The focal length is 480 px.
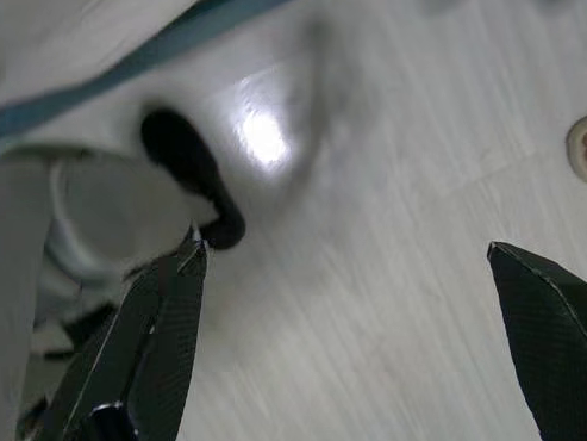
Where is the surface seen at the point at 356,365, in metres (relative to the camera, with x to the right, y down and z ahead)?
(0.085, 0.193, 0.653)

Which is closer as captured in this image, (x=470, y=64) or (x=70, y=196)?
(x=70, y=196)

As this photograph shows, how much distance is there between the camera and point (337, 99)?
57.3 cm

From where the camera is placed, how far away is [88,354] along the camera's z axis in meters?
0.07

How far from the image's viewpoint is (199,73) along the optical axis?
1.853 feet

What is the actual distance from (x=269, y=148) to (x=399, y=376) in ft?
1.15

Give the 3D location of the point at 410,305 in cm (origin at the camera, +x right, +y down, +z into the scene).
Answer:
(15.4, 11.1, 63.4)

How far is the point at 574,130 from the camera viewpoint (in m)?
0.58

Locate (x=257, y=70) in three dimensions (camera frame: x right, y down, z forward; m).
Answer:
(-0.042, -0.177, 0.560)

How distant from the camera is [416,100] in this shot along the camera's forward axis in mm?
574

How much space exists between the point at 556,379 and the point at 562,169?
597 mm

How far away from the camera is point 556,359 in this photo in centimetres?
8.3

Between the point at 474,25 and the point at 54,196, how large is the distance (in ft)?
1.66

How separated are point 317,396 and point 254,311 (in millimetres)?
148

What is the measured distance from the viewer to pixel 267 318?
0.64m

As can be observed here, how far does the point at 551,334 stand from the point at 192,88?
542 millimetres

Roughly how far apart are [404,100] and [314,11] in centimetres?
15.0

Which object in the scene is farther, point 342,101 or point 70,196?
point 342,101

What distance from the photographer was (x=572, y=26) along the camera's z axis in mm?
547

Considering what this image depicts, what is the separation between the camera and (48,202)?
0.815ft

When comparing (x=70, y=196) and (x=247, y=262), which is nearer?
(x=70, y=196)
